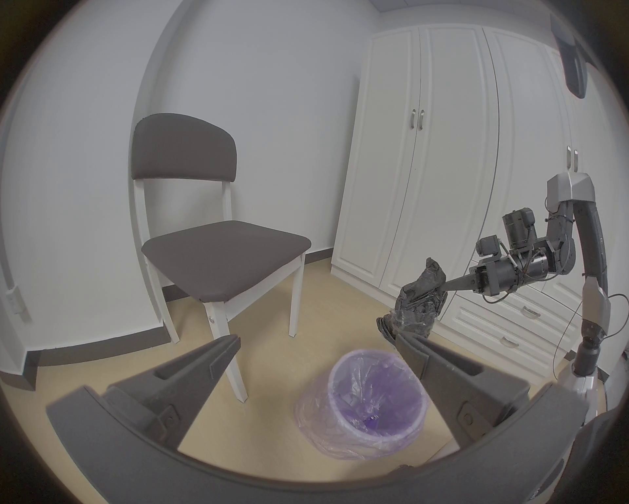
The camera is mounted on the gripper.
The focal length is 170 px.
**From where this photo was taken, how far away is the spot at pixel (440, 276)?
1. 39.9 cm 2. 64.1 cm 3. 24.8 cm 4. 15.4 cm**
3

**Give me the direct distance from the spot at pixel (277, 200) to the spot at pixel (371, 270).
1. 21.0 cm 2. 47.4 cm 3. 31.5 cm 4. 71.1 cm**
4

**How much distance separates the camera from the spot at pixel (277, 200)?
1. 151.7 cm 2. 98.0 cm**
2

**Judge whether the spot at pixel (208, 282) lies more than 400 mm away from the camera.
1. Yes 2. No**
2

